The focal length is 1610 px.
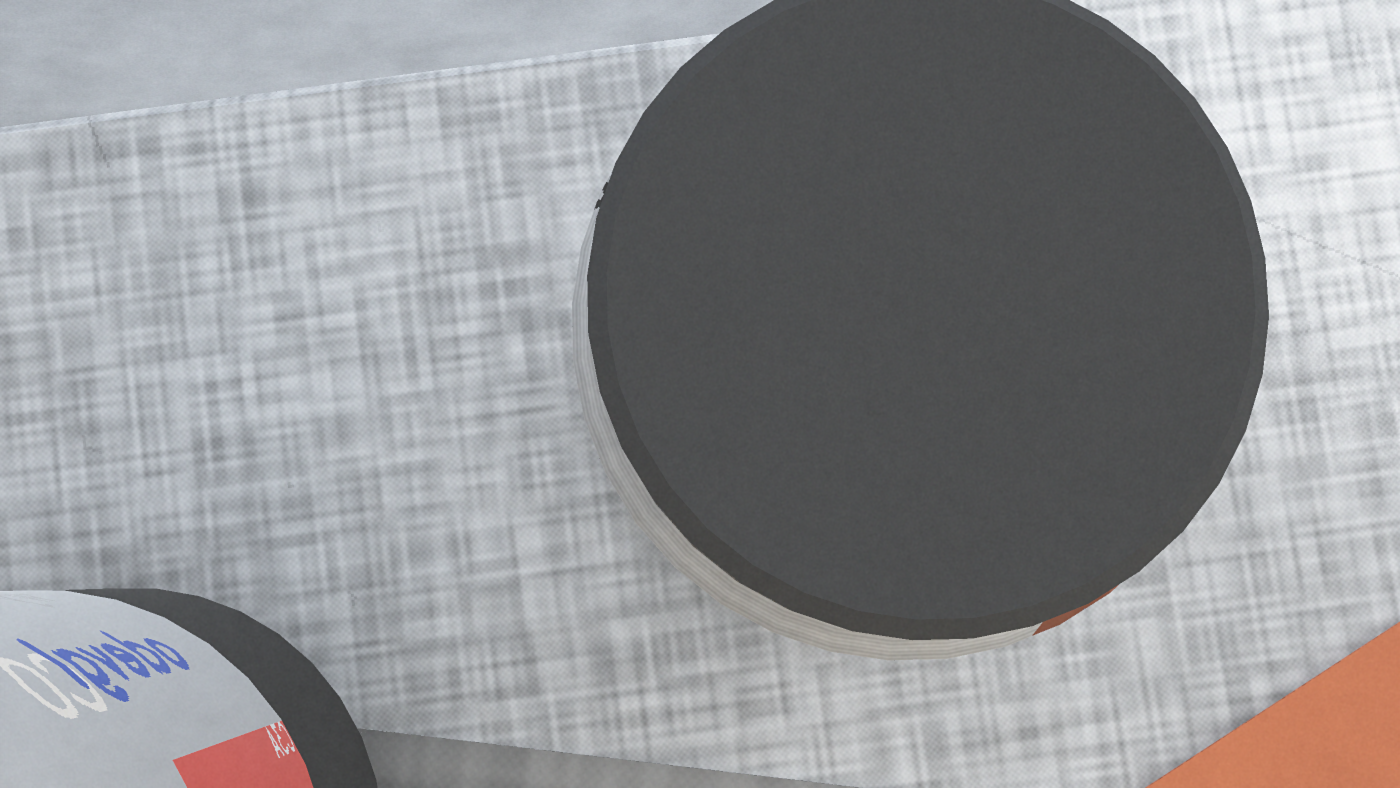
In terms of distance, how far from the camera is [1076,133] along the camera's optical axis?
0.509 feet

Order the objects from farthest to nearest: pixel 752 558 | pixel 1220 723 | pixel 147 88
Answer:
pixel 147 88 > pixel 1220 723 > pixel 752 558

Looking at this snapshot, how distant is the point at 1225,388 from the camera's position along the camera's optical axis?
153 millimetres

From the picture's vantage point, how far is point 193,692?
0.688 ft

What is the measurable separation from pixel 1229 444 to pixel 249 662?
6.08 inches

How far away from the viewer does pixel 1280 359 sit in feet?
0.926

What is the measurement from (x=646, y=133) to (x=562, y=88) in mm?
136

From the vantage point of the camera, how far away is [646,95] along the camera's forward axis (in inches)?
11.30

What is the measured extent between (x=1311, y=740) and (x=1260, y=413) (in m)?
0.056

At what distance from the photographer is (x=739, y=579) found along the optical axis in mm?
152

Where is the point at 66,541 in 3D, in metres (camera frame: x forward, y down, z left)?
(0.278, 0.026, 0.110)

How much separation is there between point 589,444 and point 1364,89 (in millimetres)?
152

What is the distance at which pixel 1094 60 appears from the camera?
15.6 centimetres

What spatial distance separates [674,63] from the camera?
0.288 meters

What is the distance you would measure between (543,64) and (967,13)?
0.471 ft

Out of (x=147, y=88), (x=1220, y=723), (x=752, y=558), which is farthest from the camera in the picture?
(x=147, y=88)

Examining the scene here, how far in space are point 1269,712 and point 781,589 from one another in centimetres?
15.6

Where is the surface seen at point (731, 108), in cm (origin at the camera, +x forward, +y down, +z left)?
(15.5, -2.8, -0.3)

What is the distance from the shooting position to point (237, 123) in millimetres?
286

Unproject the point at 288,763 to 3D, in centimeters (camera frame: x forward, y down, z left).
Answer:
(22.7, 5.2, 5.8)

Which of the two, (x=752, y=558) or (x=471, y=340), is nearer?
(x=752, y=558)

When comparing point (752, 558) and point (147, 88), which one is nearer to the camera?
point (752, 558)

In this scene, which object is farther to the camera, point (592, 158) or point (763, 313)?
point (592, 158)
